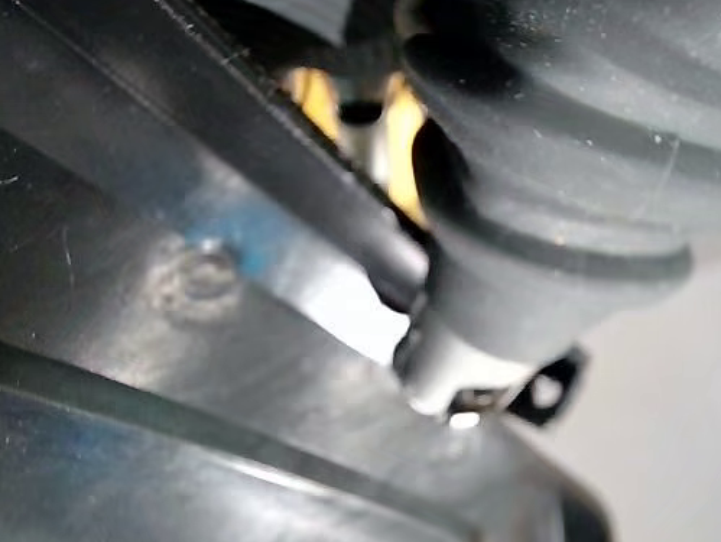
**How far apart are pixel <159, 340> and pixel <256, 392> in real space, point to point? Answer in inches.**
1.0in

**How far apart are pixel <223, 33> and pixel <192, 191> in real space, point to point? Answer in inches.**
1.1in

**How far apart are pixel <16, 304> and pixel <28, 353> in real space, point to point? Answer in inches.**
0.5in

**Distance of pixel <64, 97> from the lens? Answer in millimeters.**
77mm

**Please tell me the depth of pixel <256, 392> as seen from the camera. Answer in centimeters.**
10.9cm

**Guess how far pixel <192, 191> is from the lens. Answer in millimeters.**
87mm

